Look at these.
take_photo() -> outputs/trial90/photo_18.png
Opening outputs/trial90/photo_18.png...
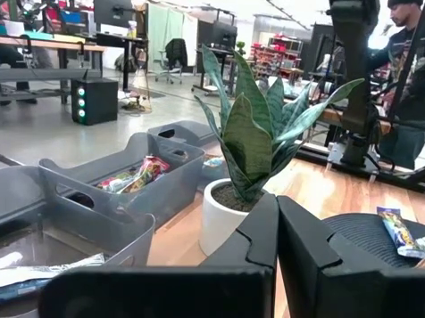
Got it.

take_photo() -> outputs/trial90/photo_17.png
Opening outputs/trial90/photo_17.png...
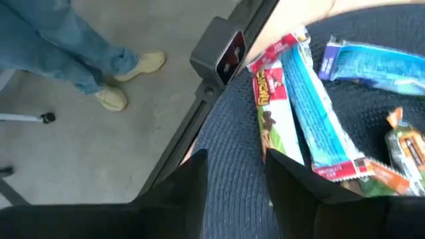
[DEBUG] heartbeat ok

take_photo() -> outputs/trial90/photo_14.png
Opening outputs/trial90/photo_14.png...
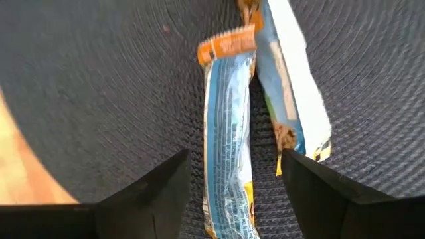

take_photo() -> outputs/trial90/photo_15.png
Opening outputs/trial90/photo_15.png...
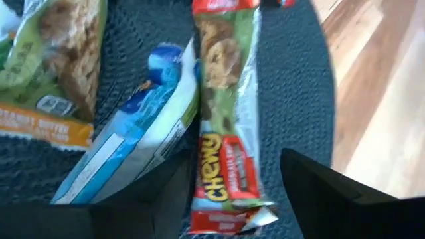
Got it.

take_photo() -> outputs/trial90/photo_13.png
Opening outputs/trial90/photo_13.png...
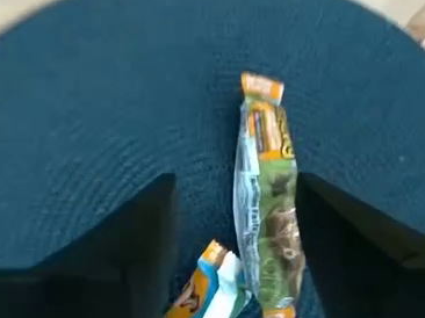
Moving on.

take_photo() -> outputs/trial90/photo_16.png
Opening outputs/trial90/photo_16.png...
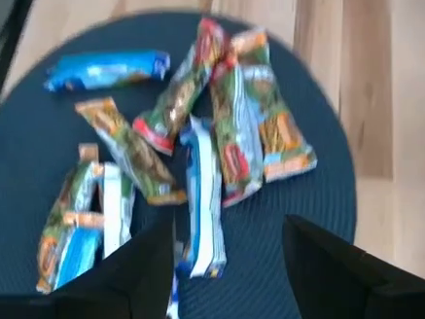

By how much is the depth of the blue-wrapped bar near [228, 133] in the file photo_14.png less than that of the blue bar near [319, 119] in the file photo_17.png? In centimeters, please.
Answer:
5.7 centimetres
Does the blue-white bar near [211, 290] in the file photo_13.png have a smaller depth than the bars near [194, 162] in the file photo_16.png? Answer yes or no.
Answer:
yes
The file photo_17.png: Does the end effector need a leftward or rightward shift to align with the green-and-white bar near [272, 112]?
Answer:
right
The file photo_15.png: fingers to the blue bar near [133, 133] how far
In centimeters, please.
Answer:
5.0 centimetres
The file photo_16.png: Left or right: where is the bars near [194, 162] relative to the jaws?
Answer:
left
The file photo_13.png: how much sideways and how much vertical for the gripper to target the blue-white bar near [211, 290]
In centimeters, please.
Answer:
left 0.4 centimetres, down 8.4 centimetres
